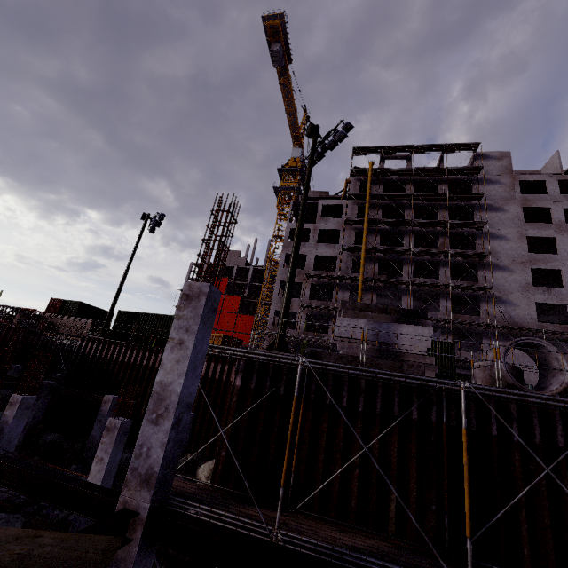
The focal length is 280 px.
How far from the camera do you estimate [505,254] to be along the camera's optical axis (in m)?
32.5

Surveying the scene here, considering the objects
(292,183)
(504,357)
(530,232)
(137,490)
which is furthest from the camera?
(292,183)

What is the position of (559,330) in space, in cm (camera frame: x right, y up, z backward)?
(2782, -470, -2867)

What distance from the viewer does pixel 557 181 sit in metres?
34.3

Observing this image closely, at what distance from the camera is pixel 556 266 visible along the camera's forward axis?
101ft

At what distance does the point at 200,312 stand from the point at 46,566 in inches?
151

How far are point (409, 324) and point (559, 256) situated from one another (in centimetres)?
3089

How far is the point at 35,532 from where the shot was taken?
376cm

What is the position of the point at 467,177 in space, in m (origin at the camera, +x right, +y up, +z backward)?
(23.88, 13.93, -37.00)

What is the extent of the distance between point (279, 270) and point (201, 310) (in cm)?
3193

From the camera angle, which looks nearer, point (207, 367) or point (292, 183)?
point (207, 367)

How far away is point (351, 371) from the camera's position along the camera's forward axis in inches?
295

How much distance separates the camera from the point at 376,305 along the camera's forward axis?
44.8 ft

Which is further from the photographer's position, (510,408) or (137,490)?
(510,408)

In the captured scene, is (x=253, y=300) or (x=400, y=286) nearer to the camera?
(x=400, y=286)

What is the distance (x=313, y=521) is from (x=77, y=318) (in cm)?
4000

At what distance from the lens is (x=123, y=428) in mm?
10695

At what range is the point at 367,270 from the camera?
35.2m

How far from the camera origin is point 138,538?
4613 millimetres

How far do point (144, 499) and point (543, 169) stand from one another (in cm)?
6009

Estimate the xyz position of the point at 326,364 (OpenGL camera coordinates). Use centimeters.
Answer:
(124, -237, -837)

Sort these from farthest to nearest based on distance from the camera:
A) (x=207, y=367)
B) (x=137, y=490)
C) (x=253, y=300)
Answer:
(x=253, y=300) > (x=207, y=367) > (x=137, y=490)

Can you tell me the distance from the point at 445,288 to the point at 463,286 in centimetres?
203
